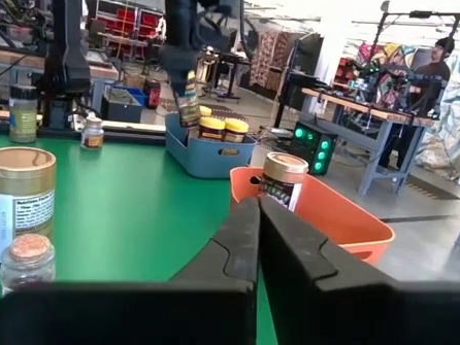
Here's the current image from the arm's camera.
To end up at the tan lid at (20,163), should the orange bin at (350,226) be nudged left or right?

Left

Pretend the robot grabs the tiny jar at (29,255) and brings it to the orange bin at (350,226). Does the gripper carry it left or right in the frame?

Right

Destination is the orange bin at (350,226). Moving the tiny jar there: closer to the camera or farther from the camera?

Farther

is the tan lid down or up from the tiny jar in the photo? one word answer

Up

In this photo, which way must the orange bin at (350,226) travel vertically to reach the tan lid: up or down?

Up

